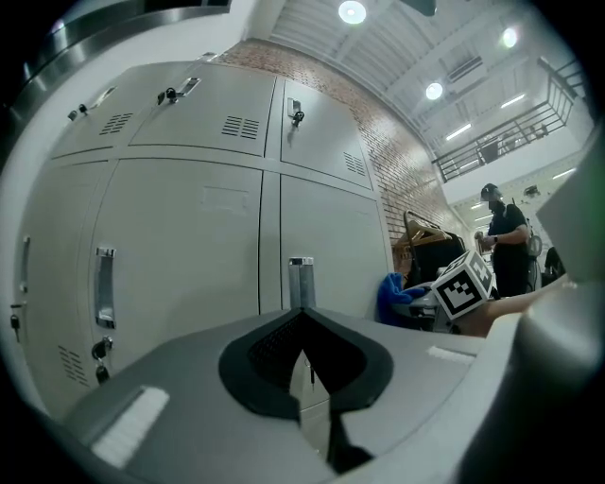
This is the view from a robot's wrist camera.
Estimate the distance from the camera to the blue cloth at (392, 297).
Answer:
Approximately 23.7 centimetres.
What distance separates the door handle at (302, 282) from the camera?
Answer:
Approximately 21.2 centimetres.
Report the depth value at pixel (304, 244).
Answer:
Approximately 22.9 centimetres.
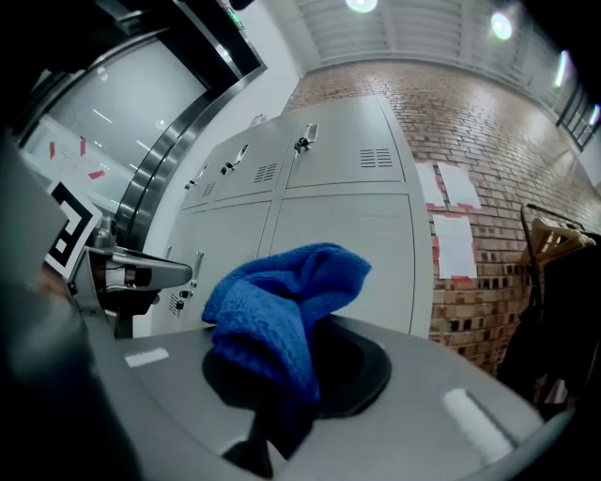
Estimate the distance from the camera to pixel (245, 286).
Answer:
Approximately 7.6 centimetres.
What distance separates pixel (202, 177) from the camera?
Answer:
Approximately 59.2 centimetres.
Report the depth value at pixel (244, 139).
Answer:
Approximately 55.4 centimetres.
